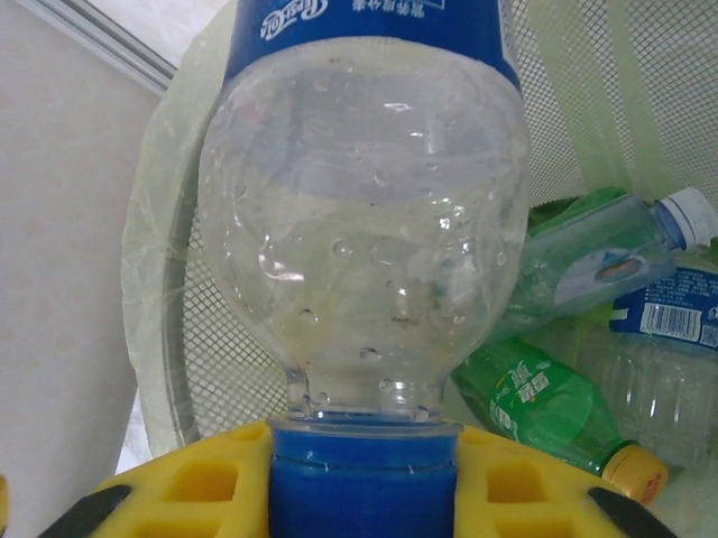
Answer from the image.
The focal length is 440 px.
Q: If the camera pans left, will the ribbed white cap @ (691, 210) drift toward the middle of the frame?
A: No.
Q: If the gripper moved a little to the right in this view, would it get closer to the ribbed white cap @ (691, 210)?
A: Yes.
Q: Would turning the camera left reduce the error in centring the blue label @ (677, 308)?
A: No.
